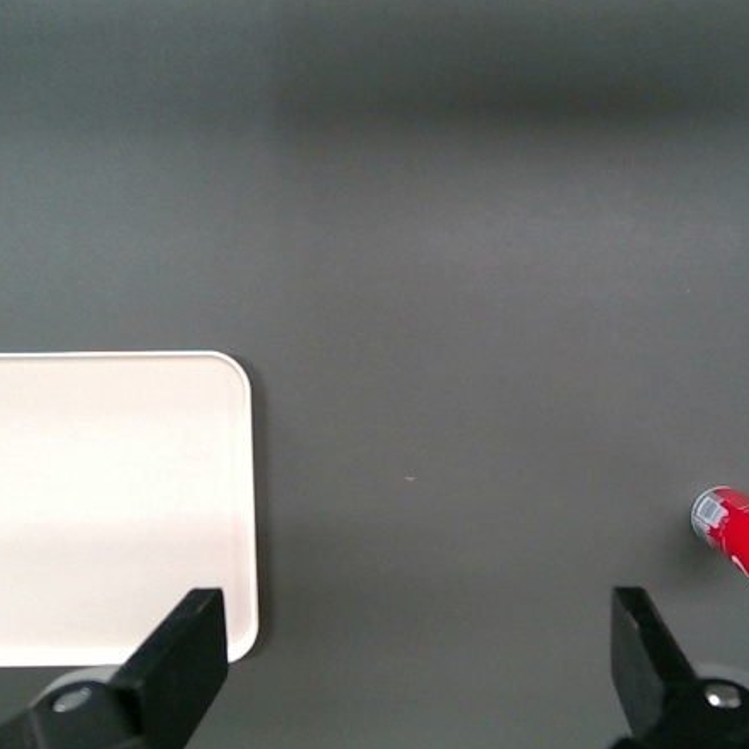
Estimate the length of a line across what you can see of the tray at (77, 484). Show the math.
True span ~ 27.0 cm
Opposite edges: (76, 354), (80, 665)
Span in pixels = sqrt((80 - 76)**2 + (665 - 354)**2) = 311 px
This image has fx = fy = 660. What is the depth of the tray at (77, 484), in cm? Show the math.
Distance from the camera = focal length * true span / span in pixels = 660 * 27.0 / 311 = 57.3 cm
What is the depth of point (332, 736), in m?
0.571
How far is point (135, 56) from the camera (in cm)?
53.4
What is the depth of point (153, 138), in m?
0.538
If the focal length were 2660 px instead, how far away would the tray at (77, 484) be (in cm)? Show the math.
Distance from the camera = focal length * true span / span in pixels = 2660 * 27.0 / 311 = 230.9 cm
